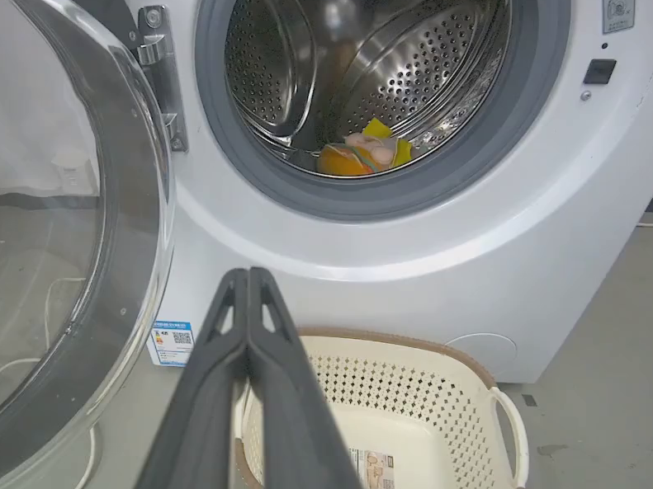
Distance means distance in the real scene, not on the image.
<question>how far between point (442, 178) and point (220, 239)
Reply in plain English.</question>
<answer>Measured in 3D, the distance from point (442, 178) to point (220, 239) is 26.5 centimetres.</answer>
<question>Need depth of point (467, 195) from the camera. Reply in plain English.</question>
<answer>The distance between the lens and point (467, 195) is 48.7 centimetres.</answer>
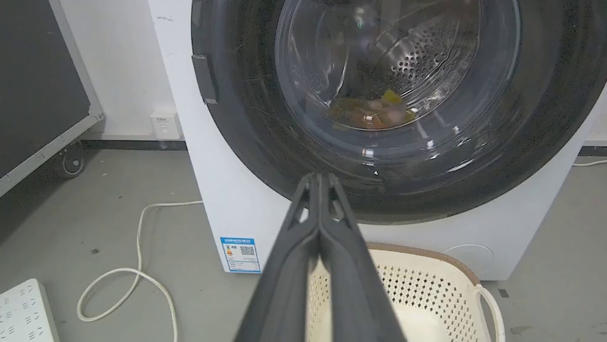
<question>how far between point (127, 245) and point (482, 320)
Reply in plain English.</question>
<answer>Measured in 3D, the distance from point (127, 245) to point (482, 320) is 82.2 centimetres.</answer>
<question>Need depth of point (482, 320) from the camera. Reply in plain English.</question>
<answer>The distance between the lens and point (482, 320) is 43.9 centimetres.</answer>
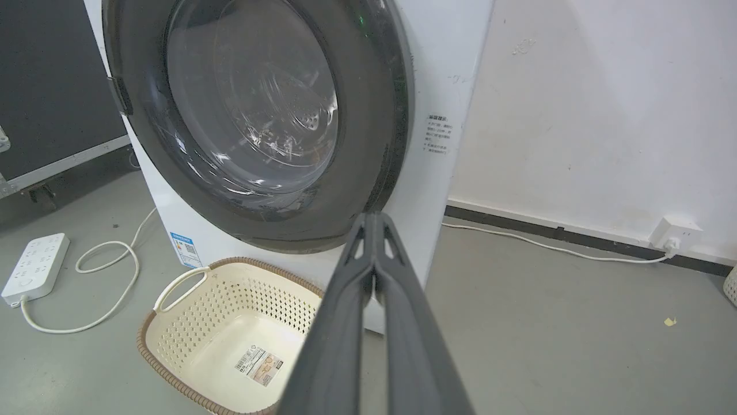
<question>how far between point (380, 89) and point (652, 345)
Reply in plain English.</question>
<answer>Measured in 3D, the distance from point (380, 89) to point (652, 345) is 86.6 centimetres.</answer>
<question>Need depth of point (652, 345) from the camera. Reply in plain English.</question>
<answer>The distance between the lens and point (652, 345) is 62.7 centimetres.</answer>
